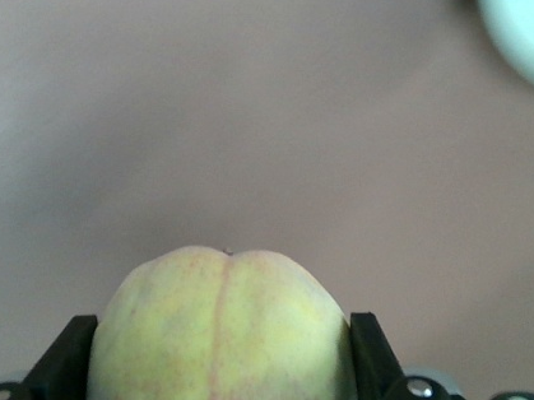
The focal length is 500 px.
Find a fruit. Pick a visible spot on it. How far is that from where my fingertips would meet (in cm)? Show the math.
Where the fingertips would meet: at (224, 326), depth ≈ 16.4 cm
Fruit: at (221, 349), depth ≈ 11.4 cm
Forward = object depth - fingertip depth = 11.4 - 16.4 = -5.0 cm
Right of the fingertips ≈ 0.3 cm
Down from the fingertips ≈ -1.3 cm
Distance = sqrt(forward^2 + right^2 + down^2) = sqrt((-5.0)^2 + 0.3^2 + (-1.3)^2) = 5.2 cm
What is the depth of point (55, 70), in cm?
28.2
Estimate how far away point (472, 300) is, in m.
0.393
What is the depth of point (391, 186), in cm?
34.2
